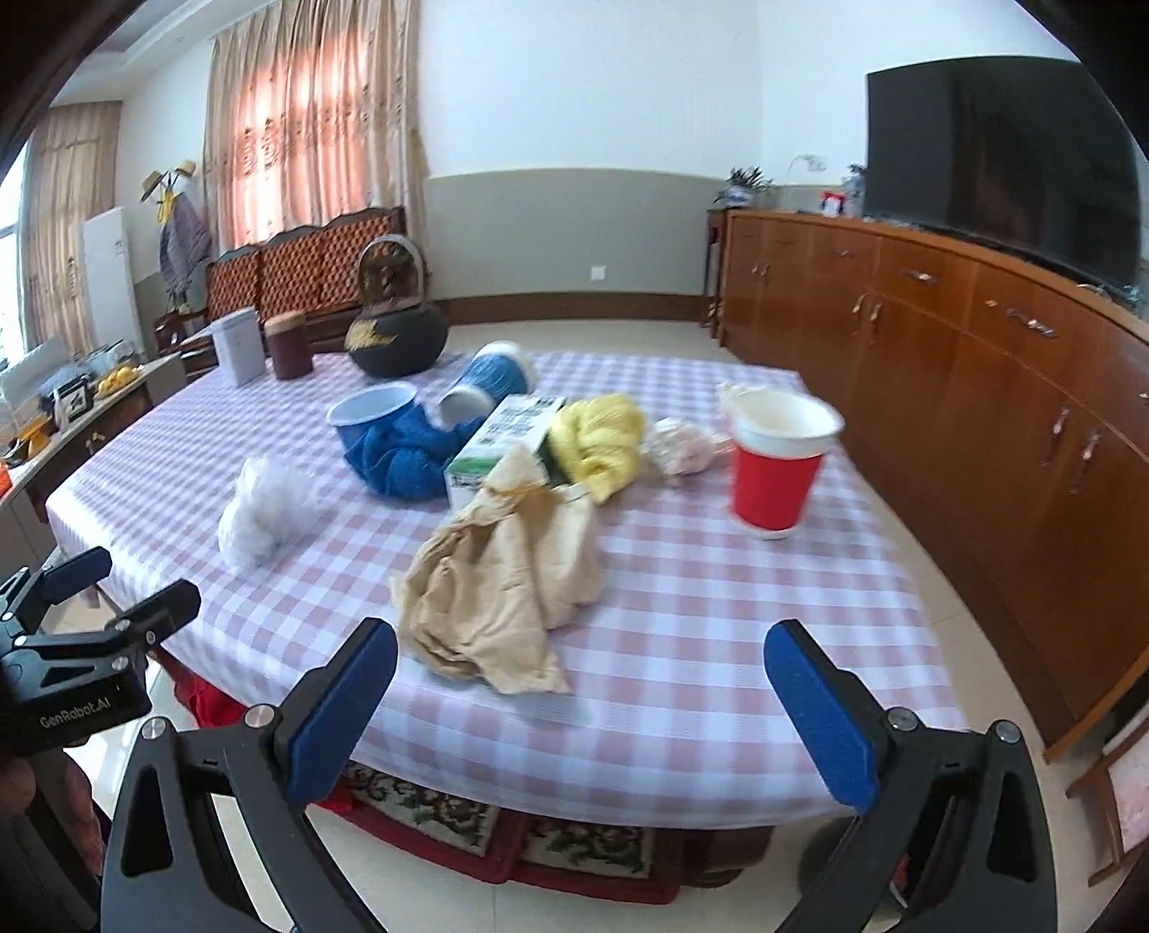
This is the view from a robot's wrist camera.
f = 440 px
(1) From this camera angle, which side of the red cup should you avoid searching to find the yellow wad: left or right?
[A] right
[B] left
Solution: [A]
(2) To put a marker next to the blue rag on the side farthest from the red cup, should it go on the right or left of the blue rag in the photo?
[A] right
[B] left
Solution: [B]
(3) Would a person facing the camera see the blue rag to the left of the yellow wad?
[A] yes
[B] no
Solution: [B]
